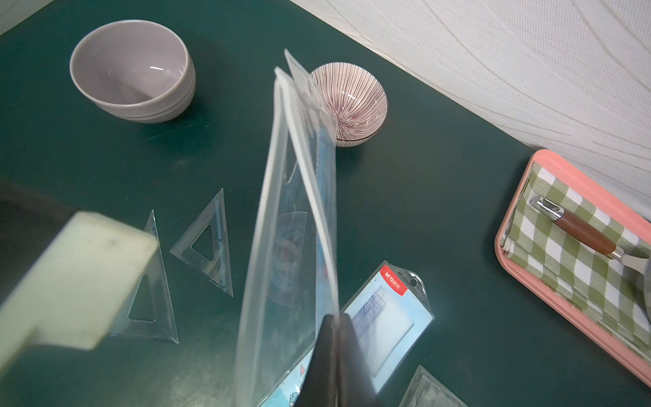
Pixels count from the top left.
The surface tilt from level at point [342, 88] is 52°.
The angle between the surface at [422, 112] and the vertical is 90°.
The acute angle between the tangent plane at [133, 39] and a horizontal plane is 64°.
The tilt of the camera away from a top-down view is 19°.
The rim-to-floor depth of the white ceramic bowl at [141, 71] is 5.8 centimetres.
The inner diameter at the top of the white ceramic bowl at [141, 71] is 10.3 centimetres.
